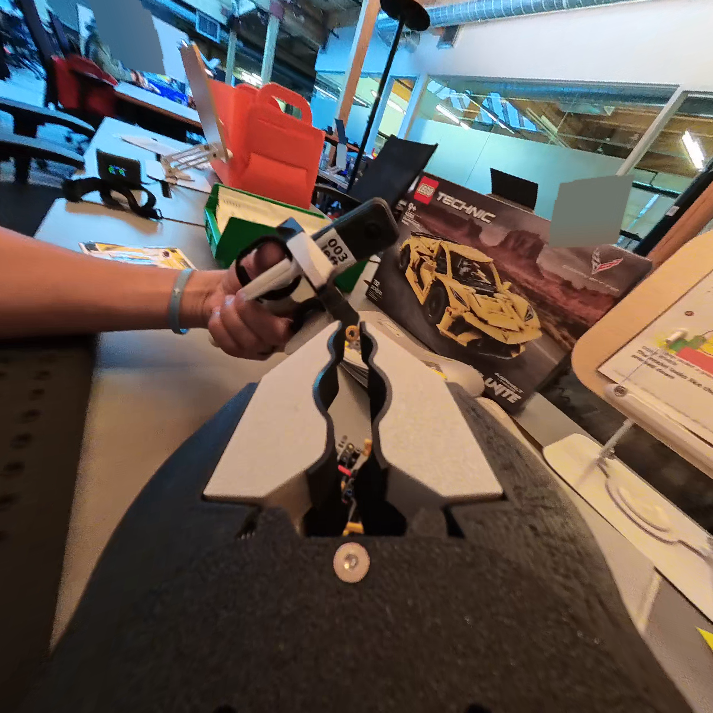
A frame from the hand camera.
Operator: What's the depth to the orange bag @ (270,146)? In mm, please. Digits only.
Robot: 897
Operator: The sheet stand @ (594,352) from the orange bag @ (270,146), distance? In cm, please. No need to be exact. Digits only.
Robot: 99
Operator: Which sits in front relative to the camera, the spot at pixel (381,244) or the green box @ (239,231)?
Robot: spot at pixel (381,244)
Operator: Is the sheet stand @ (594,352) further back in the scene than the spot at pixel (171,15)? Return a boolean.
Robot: false
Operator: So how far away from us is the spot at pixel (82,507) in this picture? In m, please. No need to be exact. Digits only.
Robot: 0.19
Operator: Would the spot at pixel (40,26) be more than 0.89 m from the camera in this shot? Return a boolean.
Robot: true
